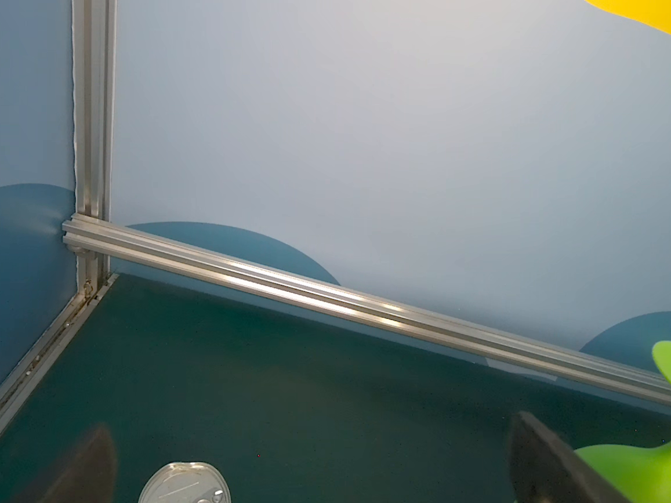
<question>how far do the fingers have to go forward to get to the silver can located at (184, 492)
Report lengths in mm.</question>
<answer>~131 mm.</answer>
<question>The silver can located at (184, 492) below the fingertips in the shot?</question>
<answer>Yes.</answer>
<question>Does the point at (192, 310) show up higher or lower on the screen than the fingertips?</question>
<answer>Higher.</answer>
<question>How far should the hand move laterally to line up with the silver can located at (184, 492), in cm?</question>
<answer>Left 9.8 cm.</answer>
